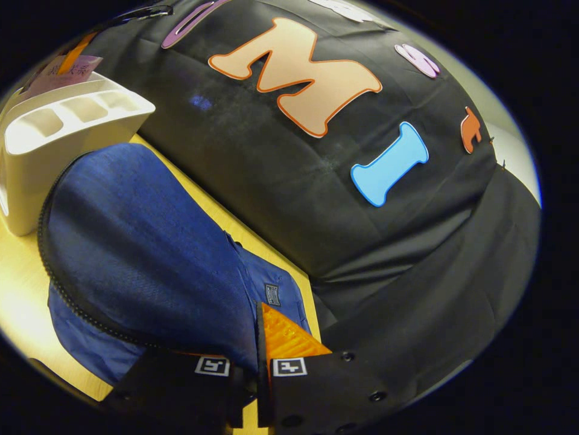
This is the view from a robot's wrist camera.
- Depth of pixel (381,199) from the viewer?
- 0.521 metres
- How far does the camera sit from pixel (398,240)?
- 0.602 metres
- Out of pixel (335,235) and pixel (386,173), which one is the farther away?
- Pixel (335,235)
- In this picture, how far from the camera is pixel (319,188)?
- 0.501 metres
- Based on this photo, what's the distance between pixel (335,224) and pixel (319,188)?
- 0.132 metres
- Between pixel (335,224) and pixel (192,138), which is nearer the lens?
- Pixel (192,138)
